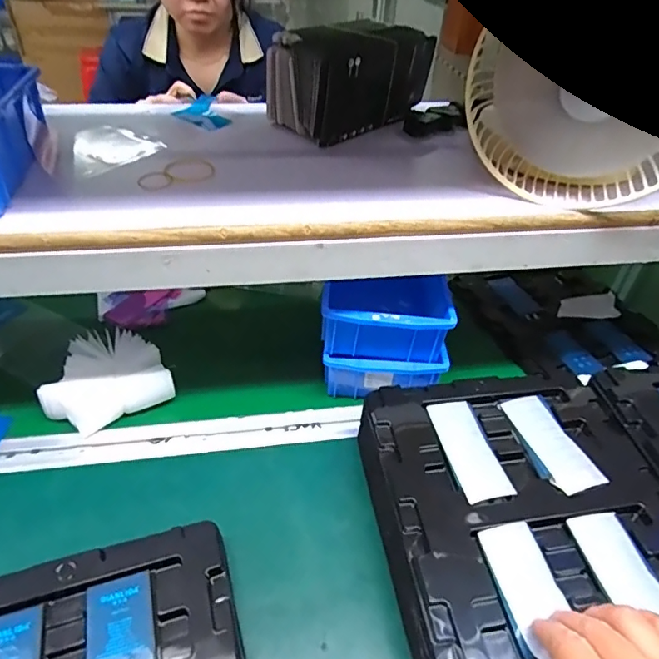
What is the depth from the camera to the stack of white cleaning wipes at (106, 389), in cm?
53.9
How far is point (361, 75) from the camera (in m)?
0.499
